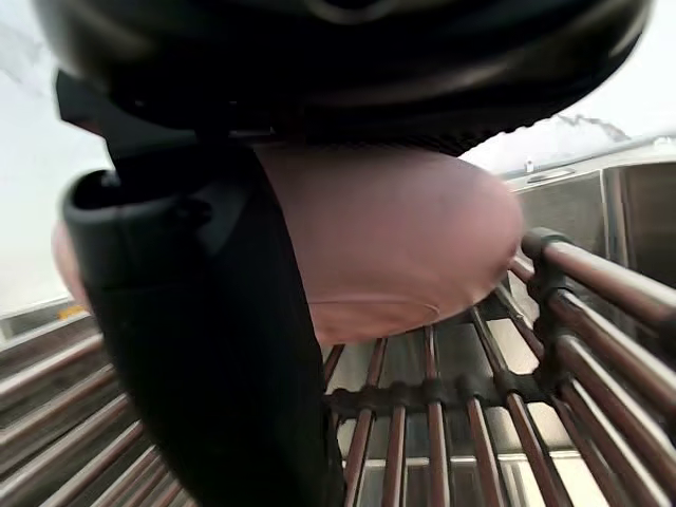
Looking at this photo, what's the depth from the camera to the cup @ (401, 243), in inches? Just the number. 4.2
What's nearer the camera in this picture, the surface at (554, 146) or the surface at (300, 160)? surface at (300, 160)
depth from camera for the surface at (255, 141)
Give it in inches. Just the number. 2.5
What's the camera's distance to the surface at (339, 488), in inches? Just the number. 4.1
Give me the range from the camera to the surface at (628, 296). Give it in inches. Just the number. 2.8
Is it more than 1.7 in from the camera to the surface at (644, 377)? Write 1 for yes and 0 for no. 1
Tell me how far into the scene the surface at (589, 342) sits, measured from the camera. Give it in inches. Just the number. 3.3
